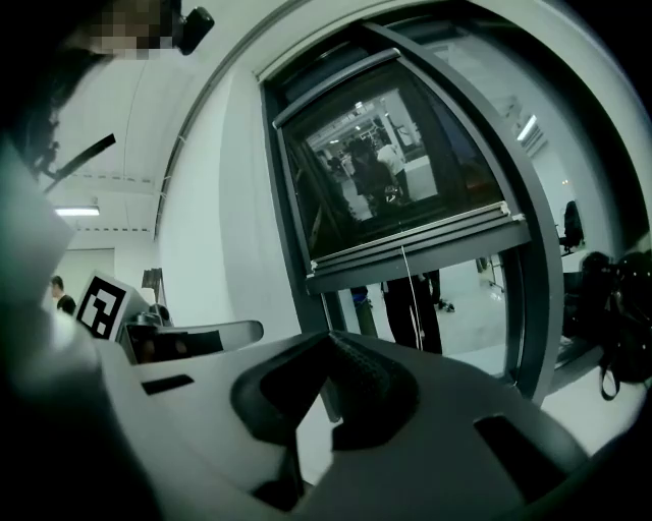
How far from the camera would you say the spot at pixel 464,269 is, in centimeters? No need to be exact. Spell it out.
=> One hundred eighty centimetres.
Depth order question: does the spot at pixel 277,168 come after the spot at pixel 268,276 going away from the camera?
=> Yep.
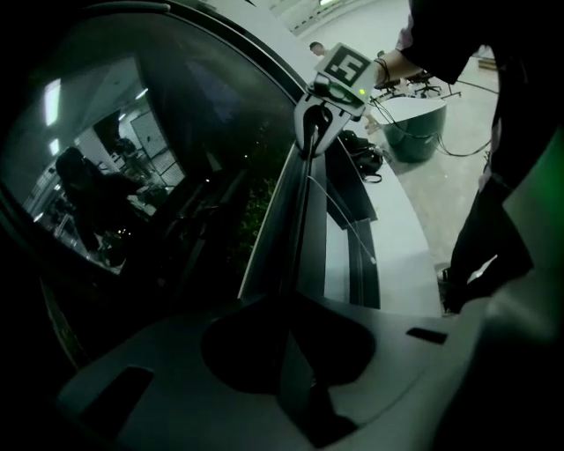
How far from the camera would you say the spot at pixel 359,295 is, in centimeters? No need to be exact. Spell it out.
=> Fifty-nine centimetres.
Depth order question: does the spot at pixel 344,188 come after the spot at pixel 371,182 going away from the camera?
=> Nope.
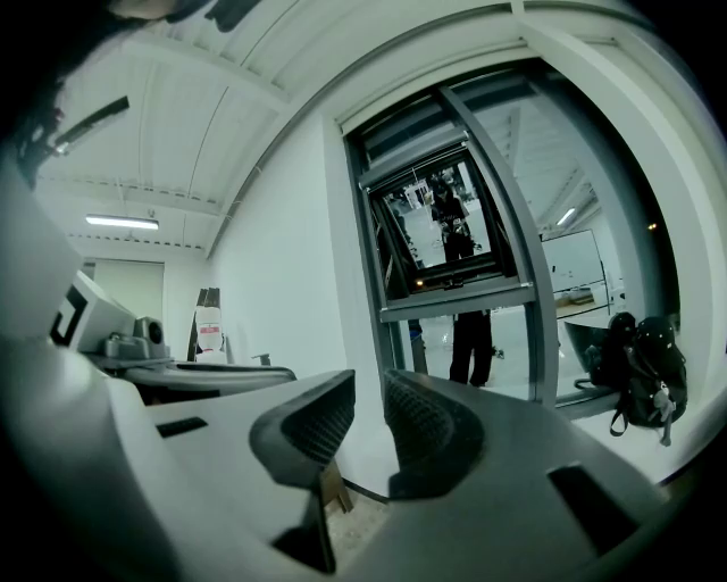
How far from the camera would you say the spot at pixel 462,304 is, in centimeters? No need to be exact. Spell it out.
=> Seventy centimetres.
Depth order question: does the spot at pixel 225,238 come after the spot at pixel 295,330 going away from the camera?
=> Yep.
